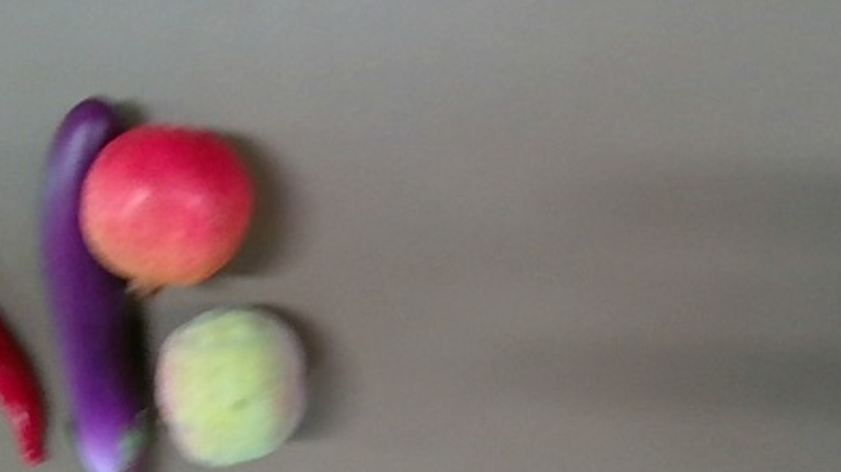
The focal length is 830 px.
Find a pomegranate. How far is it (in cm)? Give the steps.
Position in the image: (170, 187)
Opposite edges: (80, 209), (252, 209)
Size in pixels = 252 - 80 = 172 px
True size: about 7.8 cm
Depth = focal length * true size / size in pixels = 830 * 7.8 / 172 = 37.6 cm
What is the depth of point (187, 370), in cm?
40.6
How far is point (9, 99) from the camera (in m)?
0.45
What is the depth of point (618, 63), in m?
0.39
